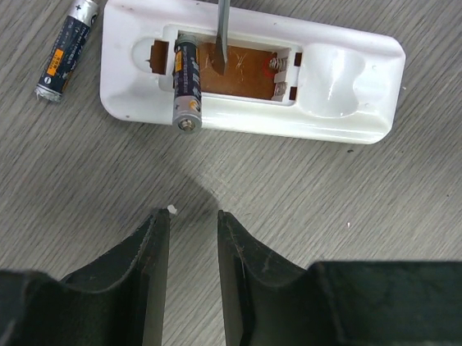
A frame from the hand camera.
(1) what sideways move puts the gripper in line with the battery at (65, 53)?
[A] right 4.9 centimetres
[B] left 4.9 centimetres
Solution: B
(2) What's the approach-axis offset to the battery at (65, 53) from the fingertips?
[A] 1.5 centimetres
[B] 3.5 centimetres
[C] 2.3 centimetres
Solution: B
